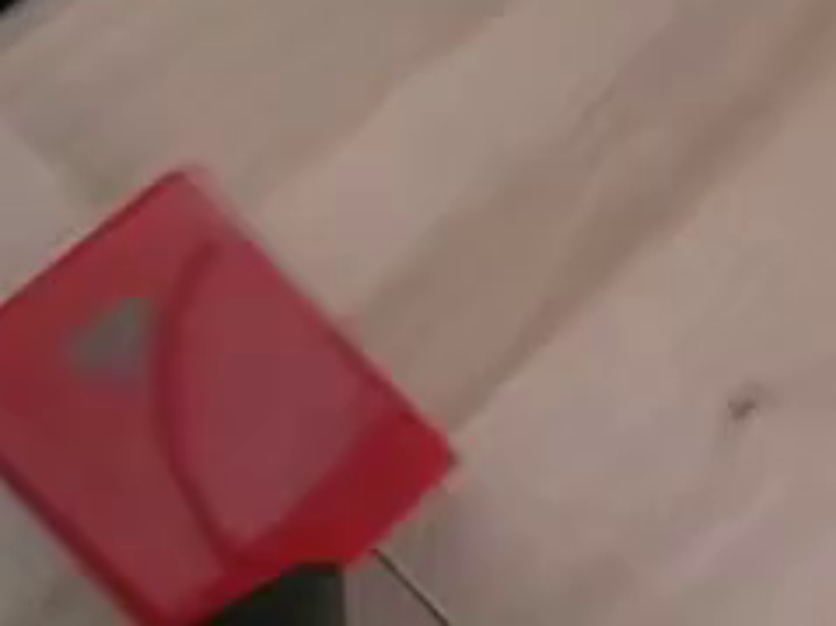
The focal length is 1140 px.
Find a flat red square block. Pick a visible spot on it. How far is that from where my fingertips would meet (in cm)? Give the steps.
Where the fingertips would meet: at (667, 613), depth ≈ 10.9 cm
Flat red square block: at (183, 407), depth ≈ 14.9 cm
Forward = object depth − fingertip depth = 14.9 − 10.9 = 4.0 cm
Right of the fingertips ≈ -5.9 cm
Down from the fingertips ≈ -2.0 cm
Total distance = √(forward² + right² + down²) = √(4.0² + (-5.9)² + (-2.0)²) = 7.4 cm
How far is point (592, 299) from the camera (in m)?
0.187
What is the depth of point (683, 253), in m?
0.191
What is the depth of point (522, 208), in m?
0.187
